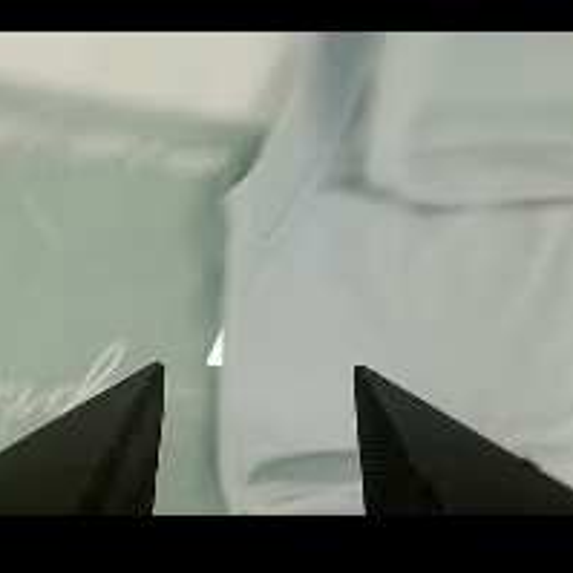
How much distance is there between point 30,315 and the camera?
26.7cm

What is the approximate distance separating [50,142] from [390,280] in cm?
16.1

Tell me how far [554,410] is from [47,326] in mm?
298

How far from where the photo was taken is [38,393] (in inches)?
11.28

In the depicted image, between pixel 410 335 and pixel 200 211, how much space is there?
131mm

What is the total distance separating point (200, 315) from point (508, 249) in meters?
0.15

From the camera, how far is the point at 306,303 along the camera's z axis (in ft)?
1.02

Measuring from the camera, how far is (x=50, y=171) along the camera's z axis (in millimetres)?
242

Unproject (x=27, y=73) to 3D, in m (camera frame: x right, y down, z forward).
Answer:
(-0.085, -0.070, 0.224)

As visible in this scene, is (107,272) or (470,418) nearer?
(107,272)

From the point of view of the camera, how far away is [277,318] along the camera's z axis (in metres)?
0.31

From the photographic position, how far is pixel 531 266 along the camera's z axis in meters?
0.35

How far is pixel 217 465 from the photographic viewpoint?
34.4 centimetres

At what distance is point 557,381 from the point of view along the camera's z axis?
40.4cm

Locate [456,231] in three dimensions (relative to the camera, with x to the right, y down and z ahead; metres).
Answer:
(0.078, -0.025, 0.319)

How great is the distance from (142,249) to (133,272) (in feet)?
0.04

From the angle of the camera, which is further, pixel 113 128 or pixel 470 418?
pixel 470 418

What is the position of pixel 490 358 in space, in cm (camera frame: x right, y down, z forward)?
(11.0, 3.9, 37.3)

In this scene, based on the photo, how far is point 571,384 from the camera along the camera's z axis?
40.9cm
